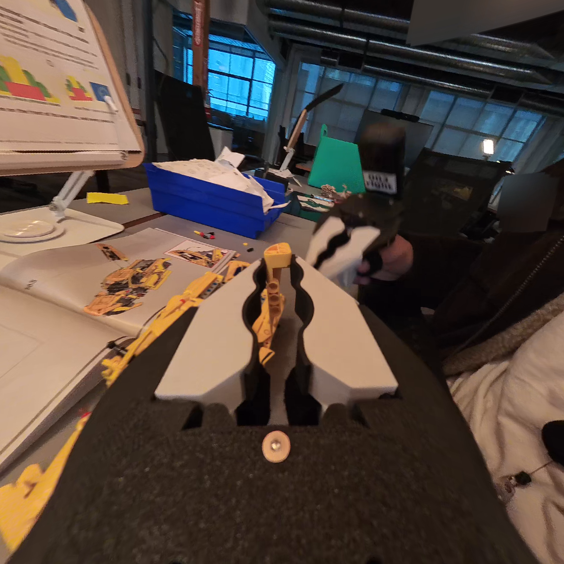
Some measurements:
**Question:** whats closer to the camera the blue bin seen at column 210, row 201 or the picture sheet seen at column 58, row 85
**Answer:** the picture sheet

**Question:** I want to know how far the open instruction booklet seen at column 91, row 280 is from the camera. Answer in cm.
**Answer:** 29.9 centimeters

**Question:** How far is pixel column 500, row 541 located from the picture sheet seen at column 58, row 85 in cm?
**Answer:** 52.9 centimeters

